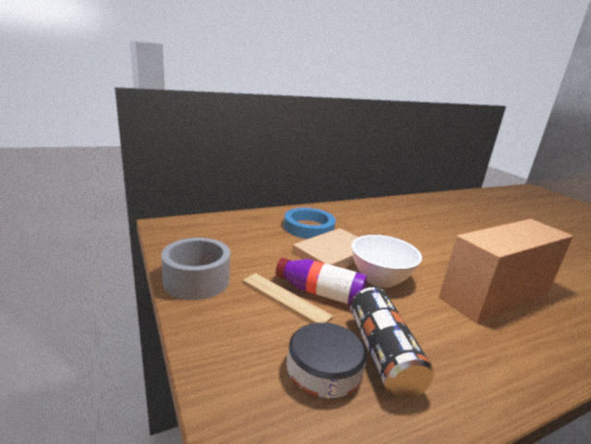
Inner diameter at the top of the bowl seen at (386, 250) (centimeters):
10.0
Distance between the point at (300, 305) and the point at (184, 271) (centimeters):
16.3
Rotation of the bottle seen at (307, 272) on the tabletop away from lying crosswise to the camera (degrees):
22
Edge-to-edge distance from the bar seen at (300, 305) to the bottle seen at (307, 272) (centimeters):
1.1
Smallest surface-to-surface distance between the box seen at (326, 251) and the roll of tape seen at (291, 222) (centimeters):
0.6
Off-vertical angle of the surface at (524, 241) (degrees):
90
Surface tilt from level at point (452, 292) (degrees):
90
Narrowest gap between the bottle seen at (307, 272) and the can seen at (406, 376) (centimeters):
1.1
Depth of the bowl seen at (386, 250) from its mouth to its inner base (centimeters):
5.1
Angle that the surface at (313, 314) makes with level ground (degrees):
1
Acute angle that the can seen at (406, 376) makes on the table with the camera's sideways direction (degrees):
81
